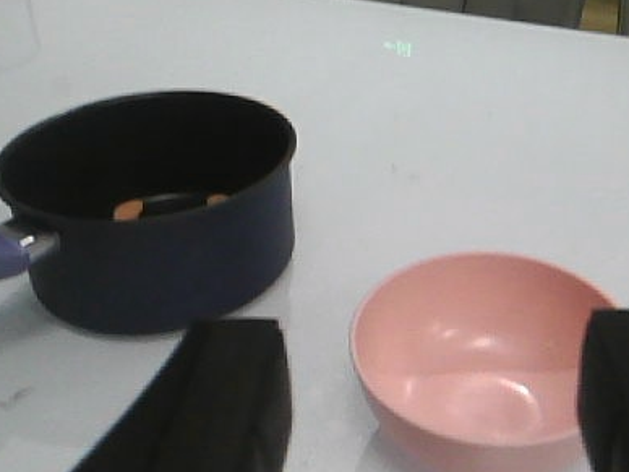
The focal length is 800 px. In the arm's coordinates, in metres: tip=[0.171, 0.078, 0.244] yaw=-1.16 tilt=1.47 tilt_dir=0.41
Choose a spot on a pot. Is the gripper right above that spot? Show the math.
Pot: pixel (151, 223)
Spot straight below the gripper: below the image
Offset right in the image: about -0.144 m
Offset up in the image: about 0.262 m
Image right, in the arm's axes = (cos(yaw), sin(yaw)) = (cos(-1.16), sin(-1.16)) = (0.399, -0.917)
Image up, in the arm's axes = (-sin(yaw), cos(yaw)) = (0.917, 0.399)
Move = offset right * image right + offset up * image up = -0.144 * (0.399, -0.917) + 0.262 * (0.917, 0.399) = (0.183, 0.237) m
New position = tip + move = (0.171, 0.078) + (0.183, 0.237) = (0.354, 0.315) m
Distance to move = sqrt(0.183^2 + 0.237^2) = 0.299 m
Lined up (within 0.02 m)? 0.299 >= 0.02, so no
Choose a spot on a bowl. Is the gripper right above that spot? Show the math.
Bowl: pixel (469, 339)
Spot straight below the gripper: below the image
Offset right in the image: about 0.018 m
Offset up in the image: about 0.252 m
Image right, in the arm's axes = (cos(yaw), sin(yaw)) = (cos(-1.16), sin(-1.16)) = (0.399, -0.917)
Image up, in the arm's axes = (-sin(yaw), cos(yaw)) = (0.917, 0.399)
Move = offset right * image right + offset up * image up = 0.018 * (0.399, -0.917) + 0.252 * (0.917, 0.399) = (0.238, 0.084) m
New position = tip + move = (0.171, 0.078) + (0.238, 0.084) = (0.409, 0.162) m
Distance to move = sqrt(0.238^2 + 0.084^2) = 0.252 m
Lined up (within 0.02 m)? 0.252 >= 0.02, so no
